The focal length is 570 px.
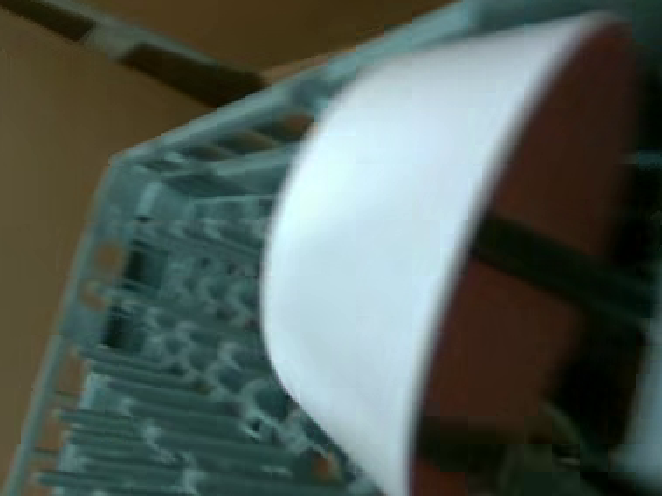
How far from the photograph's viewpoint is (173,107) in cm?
67.9

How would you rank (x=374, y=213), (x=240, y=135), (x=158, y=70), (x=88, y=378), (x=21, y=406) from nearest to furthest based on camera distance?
(x=374, y=213), (x=240, y=135), (x=88, y=378), (x=21, y=406), (x=158, y=70)

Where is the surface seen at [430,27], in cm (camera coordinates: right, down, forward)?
(2.8, -6.4, 17.0)

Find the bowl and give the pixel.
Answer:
(420,238)

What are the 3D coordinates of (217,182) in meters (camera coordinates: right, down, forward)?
(-0.085, -0.048, 0.415)

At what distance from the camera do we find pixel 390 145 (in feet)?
0.41

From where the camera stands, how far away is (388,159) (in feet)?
0.40

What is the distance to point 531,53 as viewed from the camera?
116 millimetres

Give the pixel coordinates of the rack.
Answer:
[158, 395]

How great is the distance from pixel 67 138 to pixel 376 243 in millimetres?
593

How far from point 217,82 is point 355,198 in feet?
1.80

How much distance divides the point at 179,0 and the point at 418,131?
39.5 cm

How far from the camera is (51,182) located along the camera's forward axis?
0.60 m

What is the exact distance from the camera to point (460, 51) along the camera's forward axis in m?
0.14

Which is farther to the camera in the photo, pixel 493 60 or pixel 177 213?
pixel 177 213

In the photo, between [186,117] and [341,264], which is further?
[186,117]

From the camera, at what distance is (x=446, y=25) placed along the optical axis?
16.5 cm

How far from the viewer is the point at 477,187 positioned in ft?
0.34

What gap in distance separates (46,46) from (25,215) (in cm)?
19.1
